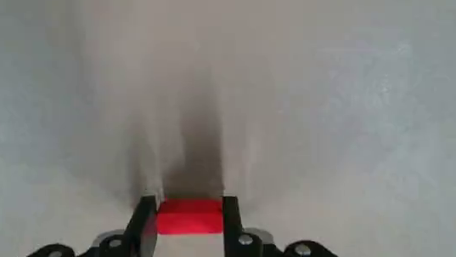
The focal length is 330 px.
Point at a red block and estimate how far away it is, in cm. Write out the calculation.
Location: (189, 217)
Endpoints: (189, 198), (189, 235)
Apparent size = 235 − 198 = 37 px
Physical size ≈ 1.7 cm
Distance from the camera = focal length × physical size ÷ apparent size = 330 × 1.7 ÷ 37 = 15.2 cm
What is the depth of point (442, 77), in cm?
15.2
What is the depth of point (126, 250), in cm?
10.3
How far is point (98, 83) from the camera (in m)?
0.156
